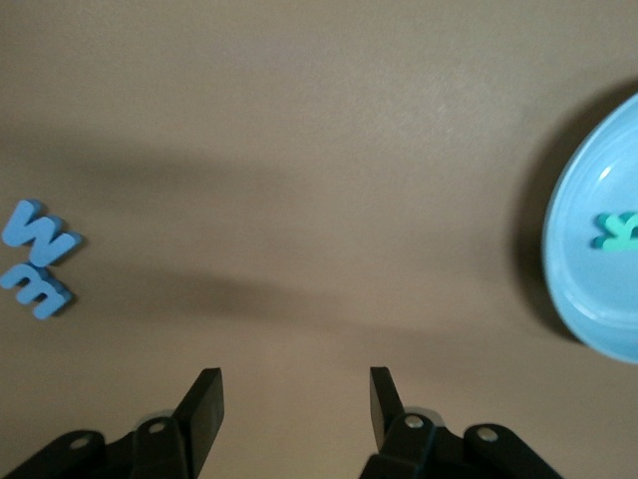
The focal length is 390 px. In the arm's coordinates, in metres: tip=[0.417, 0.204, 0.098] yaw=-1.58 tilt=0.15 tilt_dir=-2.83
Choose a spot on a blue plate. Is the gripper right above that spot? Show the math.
Blue plate: at (590, 235)
Going straight down, the gripper lands at: (296, 289)
Error right in the image ≈ 0.201 m
Error up in the image ≈ 0.036 m
Image right, in the arm's axes = (cos(yaw), sin(yaw)) = (cos(-1.58), sin(-1.58)) = (-0.009, -1.000)
Image up, in the arm's axes = (-sin(yaw), cos(yaw)) = (1.000, -0.009)
Move = error right · image right + error up · image up = 0.201 · (-0.009, -1.000) + 0.036 · (1.000, -0.009) = (0.034, -0.201) m
Target = tip + move = (0.417, 0.204) + (0.034, -0.201) = (0.451, 0.003) m
Distance to move = √(0.034² + (-0.201)²) = 0.204 m
Lined up (within 0.02 m)? 0.204 ≥ 0.02, so no
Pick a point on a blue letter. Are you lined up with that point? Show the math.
Blue letter: at (41, 283)
Going straight down, the gripper lands at: (296, 289)
Error right in the image ≈ -0.163 m
Error up in the image ≈ 0.011 m
Image right, in the arm's axes = (cos(yaw), sin(yaw)) = (cos(-1.58), sin(-1.58)) = (-0.009, -1.000)
Image up, in the arm's axes = (-sin(yaw), cos(yaw)) = (1.000, -0.009)
Move = error right · image right + error up · image up = -0.163 · (-0.009, -1.000) + 0.011 · (1.000, -0.009) = (0.012, 0.163) m
Target = tip + move = (0.417, 0.204) + (0.012, 0.163) = (0.429, 0.367) m
Distance to move = √(0.012² + 0.163²) = 0.163 m
Lined up (within 0.02 m)? 0.163 ≥ 0.02, so no
